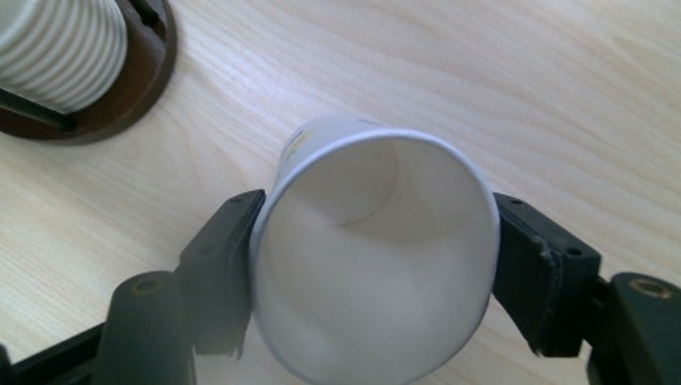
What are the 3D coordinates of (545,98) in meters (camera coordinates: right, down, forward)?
(0.110, -0.050, 0.186)

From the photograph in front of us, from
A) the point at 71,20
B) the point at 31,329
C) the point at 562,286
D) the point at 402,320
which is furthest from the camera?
the point at 31,329

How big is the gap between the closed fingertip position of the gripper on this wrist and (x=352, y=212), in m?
0.05

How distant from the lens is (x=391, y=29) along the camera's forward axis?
18.6 centimetres

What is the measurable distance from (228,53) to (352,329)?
0.502ft

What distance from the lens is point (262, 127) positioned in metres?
0.18

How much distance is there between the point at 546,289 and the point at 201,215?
0.15 m

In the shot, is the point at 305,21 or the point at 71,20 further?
the point at 305,21

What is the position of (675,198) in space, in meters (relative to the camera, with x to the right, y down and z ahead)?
(0.179, 0.003, 0.185)

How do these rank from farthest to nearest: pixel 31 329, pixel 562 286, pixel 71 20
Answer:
pixel 31 329 → pixel 71 20 → pixel 562 286

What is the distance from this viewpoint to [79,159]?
175 millimetres

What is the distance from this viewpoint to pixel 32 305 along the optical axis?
169 mm

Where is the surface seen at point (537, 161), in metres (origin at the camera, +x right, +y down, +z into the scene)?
(0.104, -0.016, 0.184)

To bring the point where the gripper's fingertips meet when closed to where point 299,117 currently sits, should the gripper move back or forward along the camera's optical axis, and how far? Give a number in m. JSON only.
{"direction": "forward", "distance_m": 0.068}

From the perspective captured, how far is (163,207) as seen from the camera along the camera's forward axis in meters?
0.17

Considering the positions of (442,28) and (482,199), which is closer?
(482,199)

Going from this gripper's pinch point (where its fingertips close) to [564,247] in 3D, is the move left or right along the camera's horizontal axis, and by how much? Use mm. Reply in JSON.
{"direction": "right", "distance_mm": 35}

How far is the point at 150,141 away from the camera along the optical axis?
0.18 m

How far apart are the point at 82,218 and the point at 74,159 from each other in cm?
3.0

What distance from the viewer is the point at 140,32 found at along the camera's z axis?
170 mm

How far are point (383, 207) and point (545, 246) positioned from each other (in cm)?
9.2

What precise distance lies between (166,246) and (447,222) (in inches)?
5.51

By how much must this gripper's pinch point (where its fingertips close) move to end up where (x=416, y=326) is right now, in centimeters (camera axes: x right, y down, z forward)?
(1.2, 2.9, -1.9)

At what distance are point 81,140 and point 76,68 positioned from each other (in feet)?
0.13

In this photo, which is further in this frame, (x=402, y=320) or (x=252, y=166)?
(x=252, y=166)

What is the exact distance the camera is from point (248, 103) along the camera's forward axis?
18.0 cm

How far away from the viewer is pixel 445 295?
0.09 meters
